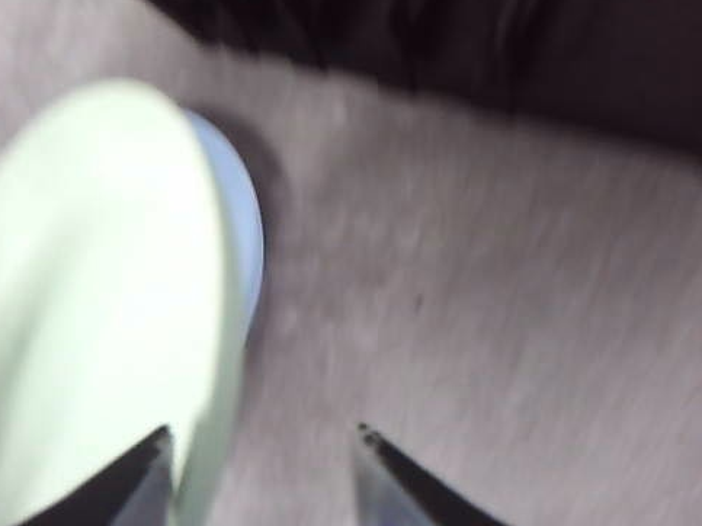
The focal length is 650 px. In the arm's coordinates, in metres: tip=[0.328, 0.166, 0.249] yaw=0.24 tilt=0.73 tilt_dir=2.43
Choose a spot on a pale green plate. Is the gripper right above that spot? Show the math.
Pale green plate: pixel (76, 327)
Spot straight below the gripper: (478, 448)
Offset right in the picture ≈ -0.115 m
Offset up in the picture ≈ 0.043 m
Picture right, in the arm's axes = (cos(yaw), sin(yaw)) = (cos(0.24), sin(0.24)) = (0.971, 0.238)
Picture up, in the arm's axes = (-sin(yaw), cos(yaw)) = (-0.238, 0.971)
Move = offset right * picture right + offset up * picture up = -0.115 * (0.971, 0.238) + 0.043 * (-0.238, 0.971) = (-0.122, 0.014) m
Target = tip + move = (0.328, 0.166) + (-0.122, 0.014) = (0.206, 0.180) m
Length of the move = sqrt((-0.122)^2 + 0.014^2) = 0.123 m
Lined up (within 0.02 m)? 0.123 >= 0.02, so no
